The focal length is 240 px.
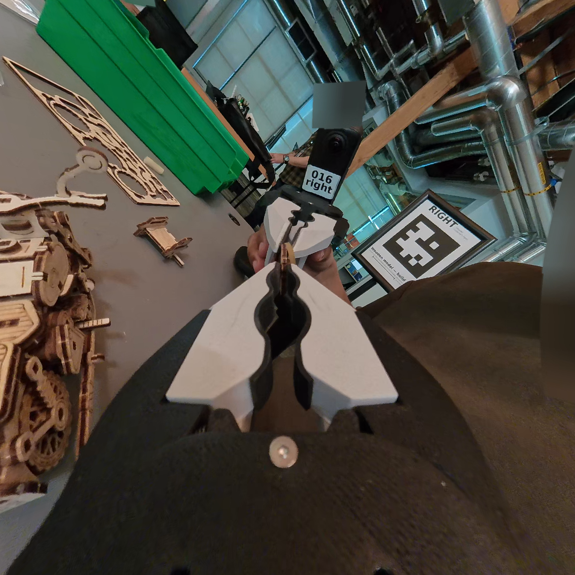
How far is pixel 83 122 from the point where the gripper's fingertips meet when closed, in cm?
30.5

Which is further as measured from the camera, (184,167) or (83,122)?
(184,167)

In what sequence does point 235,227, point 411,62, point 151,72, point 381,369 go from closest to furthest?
point 381,369, point 151,72, point 235,227, point 411,62

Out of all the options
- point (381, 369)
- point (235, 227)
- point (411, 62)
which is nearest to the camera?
point (381, 369)

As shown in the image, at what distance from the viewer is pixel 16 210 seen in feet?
0.296

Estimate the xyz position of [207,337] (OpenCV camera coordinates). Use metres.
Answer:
(-0.027, 0.017, 0.083)

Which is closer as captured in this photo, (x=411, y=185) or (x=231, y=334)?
(x=231, y=334)

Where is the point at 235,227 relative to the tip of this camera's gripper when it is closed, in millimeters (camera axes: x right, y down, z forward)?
(-106, -108, 340)

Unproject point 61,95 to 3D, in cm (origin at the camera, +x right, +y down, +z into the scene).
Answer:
(-25.1, -21.3, 26.8)

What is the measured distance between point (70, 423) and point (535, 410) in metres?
0.256

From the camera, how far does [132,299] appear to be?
6.82 inches

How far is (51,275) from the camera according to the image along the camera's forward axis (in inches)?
3.69

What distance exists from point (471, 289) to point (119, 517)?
0.330 meters

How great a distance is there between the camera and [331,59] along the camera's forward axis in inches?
167.15

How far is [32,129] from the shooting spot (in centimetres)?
19.8

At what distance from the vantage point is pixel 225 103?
1389 millimetres

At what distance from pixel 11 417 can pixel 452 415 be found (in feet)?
0.397

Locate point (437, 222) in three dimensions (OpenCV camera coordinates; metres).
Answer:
(0.458, -0.197, 0.736)

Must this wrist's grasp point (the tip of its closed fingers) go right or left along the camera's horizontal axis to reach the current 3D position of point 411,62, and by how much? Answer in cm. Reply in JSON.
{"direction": "right", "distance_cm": 132.0}

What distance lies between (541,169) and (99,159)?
3053 mm

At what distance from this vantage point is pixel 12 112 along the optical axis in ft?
0.632

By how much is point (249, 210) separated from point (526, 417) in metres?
3.359

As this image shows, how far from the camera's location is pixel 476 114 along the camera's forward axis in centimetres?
212.9

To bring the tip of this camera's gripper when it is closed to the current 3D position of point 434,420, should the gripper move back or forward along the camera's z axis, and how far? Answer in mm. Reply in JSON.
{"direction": "back", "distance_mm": 93}

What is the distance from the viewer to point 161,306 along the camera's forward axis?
192 mm

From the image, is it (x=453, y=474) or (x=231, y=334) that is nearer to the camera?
(x=453, y=474)

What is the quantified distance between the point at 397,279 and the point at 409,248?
106 mm
